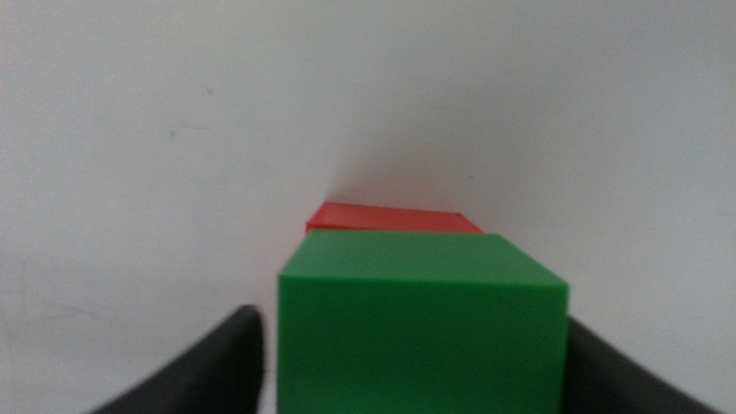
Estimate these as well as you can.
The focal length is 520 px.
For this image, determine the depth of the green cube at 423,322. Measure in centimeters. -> The green cube at 423,322 sits about 8.8 centimeters away.
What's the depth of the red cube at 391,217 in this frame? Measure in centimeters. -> It's roughly 17.1 centimeters from the lens.
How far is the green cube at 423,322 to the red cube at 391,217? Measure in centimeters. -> That's roughly 8.4 centimeters.
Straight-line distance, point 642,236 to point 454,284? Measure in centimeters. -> Straight line: 12.4 centimeters.
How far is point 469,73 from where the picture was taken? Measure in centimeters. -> The depth is 17.7 centimeters.
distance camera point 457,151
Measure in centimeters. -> It's about 17.9 centimeters away.
